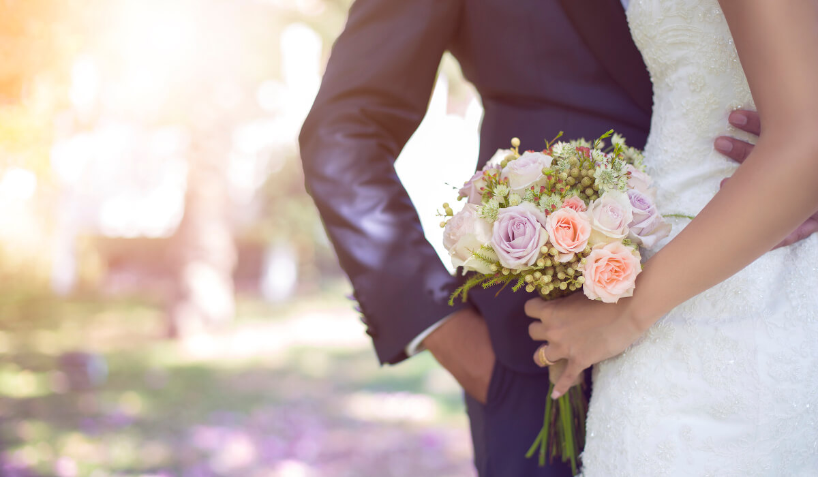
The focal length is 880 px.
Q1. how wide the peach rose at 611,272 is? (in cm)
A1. 5.6 centimeters

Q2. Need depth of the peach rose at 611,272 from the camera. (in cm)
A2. 76.6 centimeters

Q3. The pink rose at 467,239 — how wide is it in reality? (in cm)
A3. 6.3 centimeters

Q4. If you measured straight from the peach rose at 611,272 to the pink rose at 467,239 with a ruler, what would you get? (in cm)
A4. 13.9 centimeters

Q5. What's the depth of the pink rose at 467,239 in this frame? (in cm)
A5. 82.6 centimeters

